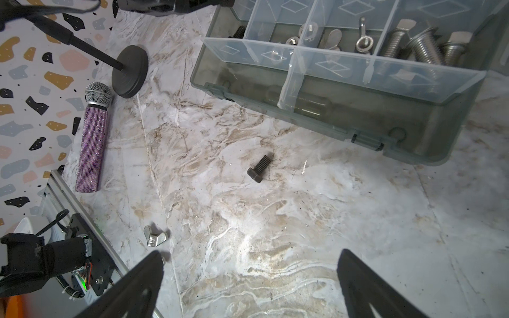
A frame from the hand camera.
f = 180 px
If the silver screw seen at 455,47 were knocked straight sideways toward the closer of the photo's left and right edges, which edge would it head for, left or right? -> right
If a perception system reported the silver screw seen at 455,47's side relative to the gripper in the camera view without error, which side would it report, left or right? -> right
